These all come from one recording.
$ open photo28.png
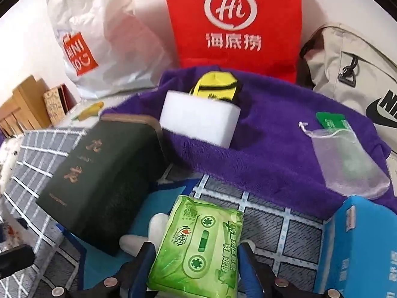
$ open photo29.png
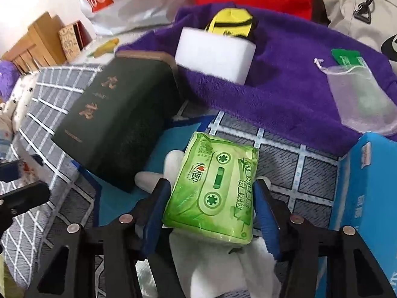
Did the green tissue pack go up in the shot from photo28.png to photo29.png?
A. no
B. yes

B

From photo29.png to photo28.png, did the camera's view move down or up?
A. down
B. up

B

